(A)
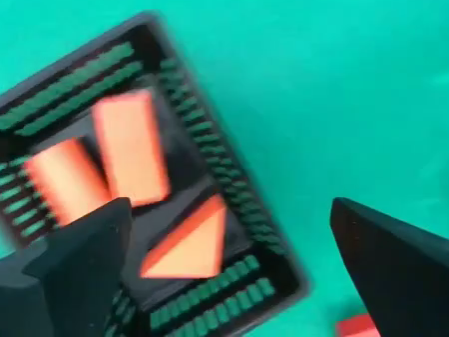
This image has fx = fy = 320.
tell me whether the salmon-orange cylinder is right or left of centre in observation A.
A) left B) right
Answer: A
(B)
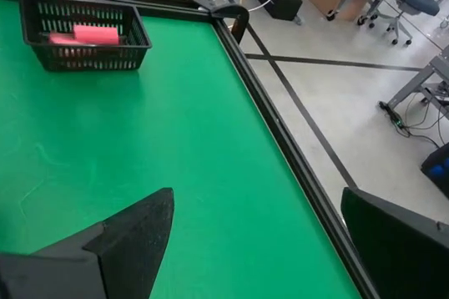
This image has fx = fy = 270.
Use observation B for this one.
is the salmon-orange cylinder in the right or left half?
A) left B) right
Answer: A
